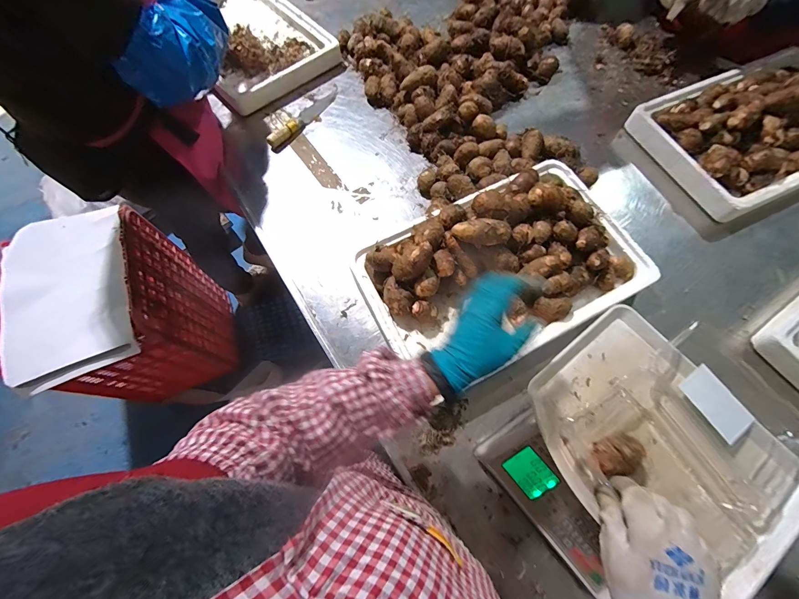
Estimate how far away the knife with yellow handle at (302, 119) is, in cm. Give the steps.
Opposite edges: (268, 144), (335, 85)
Actual size ~ 20.5 cm
Size in pixels = sqrt((335 - 268)**2 + (144 - 85)**2) = 89 px
Focal length ~ 340 px
Depth = focal length * actual size / size in pixels = 340 * 20.5 / 89 = 78.3 cm
